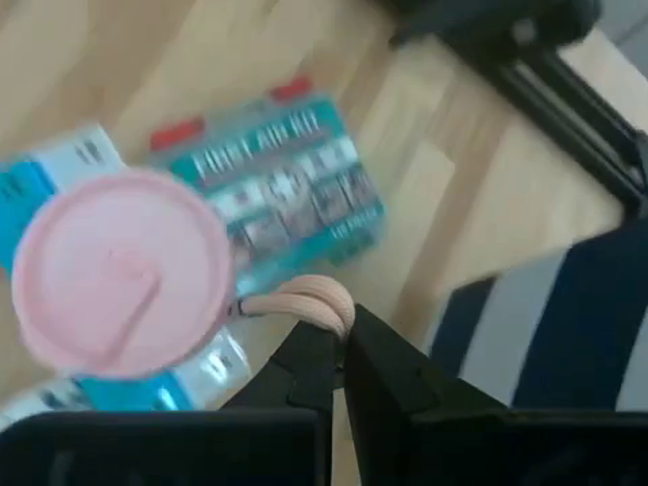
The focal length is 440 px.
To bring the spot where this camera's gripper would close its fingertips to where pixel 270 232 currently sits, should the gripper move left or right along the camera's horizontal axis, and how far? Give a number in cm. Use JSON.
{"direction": "left", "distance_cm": 3.8}

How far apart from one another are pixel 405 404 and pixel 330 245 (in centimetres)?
24.8

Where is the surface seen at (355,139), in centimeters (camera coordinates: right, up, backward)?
(2.7, 9.0, -38.6)

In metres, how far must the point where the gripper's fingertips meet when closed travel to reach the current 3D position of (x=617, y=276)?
0.16

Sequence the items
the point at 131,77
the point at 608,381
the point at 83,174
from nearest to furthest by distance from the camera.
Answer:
1. the point at 608,381
2. the point at 83,174
3. the point at 131,77

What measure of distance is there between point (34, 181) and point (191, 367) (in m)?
0.14

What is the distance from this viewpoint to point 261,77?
1.158 feet

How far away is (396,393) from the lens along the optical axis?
0.06 m

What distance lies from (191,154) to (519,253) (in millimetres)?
341

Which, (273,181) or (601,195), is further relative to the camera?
(601,195)

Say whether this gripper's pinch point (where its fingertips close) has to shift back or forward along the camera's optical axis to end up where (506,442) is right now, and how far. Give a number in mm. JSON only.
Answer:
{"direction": "back", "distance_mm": 72}

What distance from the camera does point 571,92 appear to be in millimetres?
502

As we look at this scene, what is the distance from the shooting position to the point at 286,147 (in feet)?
0.99

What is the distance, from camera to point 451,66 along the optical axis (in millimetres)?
450

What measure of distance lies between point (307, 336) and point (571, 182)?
0.51 metres

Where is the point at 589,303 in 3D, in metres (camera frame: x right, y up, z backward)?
(0.123, -0.028, -0.212)

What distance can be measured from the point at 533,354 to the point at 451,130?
0.27 m

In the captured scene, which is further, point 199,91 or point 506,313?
point 199,91

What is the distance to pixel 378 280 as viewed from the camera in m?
0.38

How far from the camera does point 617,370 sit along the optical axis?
0.18m

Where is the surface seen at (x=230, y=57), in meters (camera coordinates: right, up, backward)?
(-0.075, 0.147, -0.343)

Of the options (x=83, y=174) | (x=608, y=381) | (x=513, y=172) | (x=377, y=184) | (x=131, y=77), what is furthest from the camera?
(x=513, y=172)

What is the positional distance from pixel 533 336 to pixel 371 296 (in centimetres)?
15.2

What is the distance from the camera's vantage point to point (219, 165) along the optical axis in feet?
0.92

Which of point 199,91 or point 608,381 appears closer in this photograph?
point 608,381

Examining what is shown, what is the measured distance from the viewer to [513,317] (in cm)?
26.3

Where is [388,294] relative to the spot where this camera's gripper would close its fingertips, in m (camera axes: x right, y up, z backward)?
(0.051, -0.025, -0.270)
